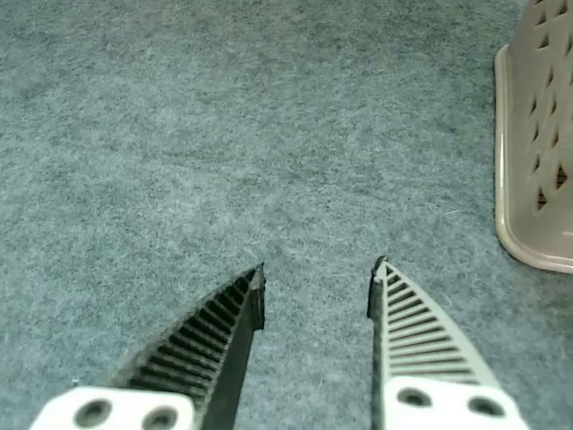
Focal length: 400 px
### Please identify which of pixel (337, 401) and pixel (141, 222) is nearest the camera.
pixel (337, 401)

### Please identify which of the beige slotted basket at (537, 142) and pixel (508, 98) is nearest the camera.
the beige slotted basket at (537, 142)

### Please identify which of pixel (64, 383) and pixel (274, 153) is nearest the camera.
pixel (64, 383)

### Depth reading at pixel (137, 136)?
23.3 cm

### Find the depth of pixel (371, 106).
22.8 cm

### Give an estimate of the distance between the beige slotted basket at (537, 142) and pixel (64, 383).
21.3 cm

